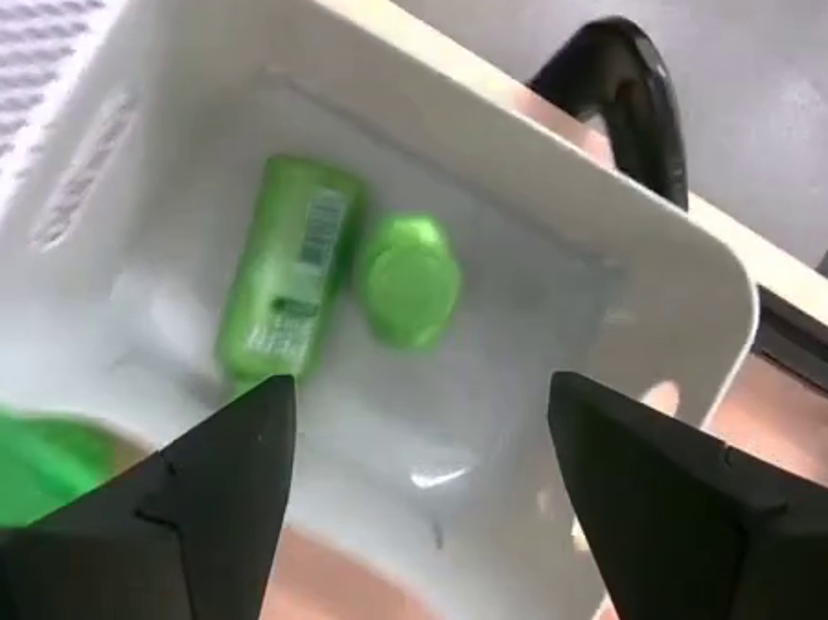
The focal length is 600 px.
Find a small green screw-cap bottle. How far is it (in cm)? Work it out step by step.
Location: (411, 275)
Opposite edges: (409, 216), (409, 346)
Size in pixels = 346 − 216 = 130 px
True size ≈ 3.6 cm
Depth = focal length × true size / size in pixels = 600 × 3.6 / 130 = 16.6 cm
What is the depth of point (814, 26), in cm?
89.3
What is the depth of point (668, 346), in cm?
19.8
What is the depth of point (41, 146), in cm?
15.4
